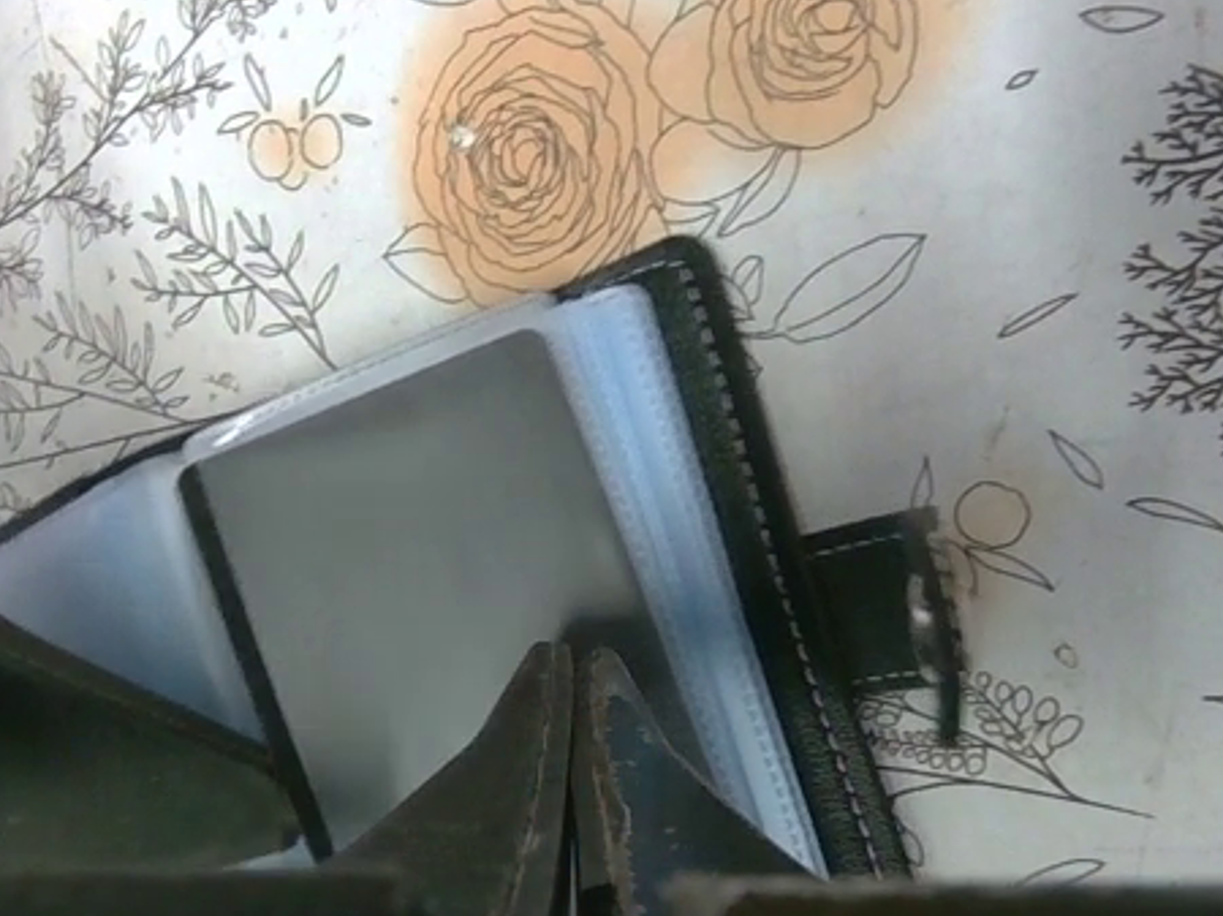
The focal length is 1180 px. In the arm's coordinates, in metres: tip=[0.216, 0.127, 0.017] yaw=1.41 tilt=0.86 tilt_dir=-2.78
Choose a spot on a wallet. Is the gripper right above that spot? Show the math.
Wallet: pixel (501, 493)
Where the gripper would land: (639, 646)
Gap right in the picture ≈ -0.013 m
Gap up in the picture ≈ 0.022 m
Picture right, in the arm's axes = (cos(yaw), sin(yaw)) = (cos(1.41), sin(1.41)) = (0.160, 0.987)
Picture up, in the arm's axes = (-sin(yaw), cos(yaw)) = (-0.987, 0.160)
Move = gap right · picture right + gap up · picture up = -0.013 · (0.160, 0.987) + 0.022 · (-0.987, 0.160) = (-0.024, -0.009) m
New position = tip + move = (0.216, 0.127) + (-0.024, -0.009) = (0.192, 0.118) m
Distance to move = √((-0.024)² + (-0.009)²) = 0.026 m
Lined up (within 0.02 m)? 0.026 ≥ 0.02, so no
